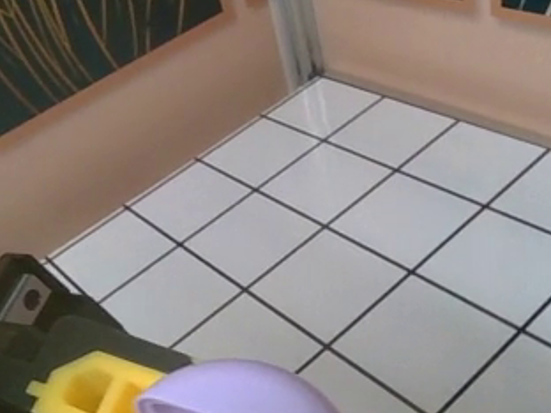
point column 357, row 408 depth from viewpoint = 19.5 inches.
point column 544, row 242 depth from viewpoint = 23.0 inches.
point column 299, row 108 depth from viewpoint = 32.5 inches.
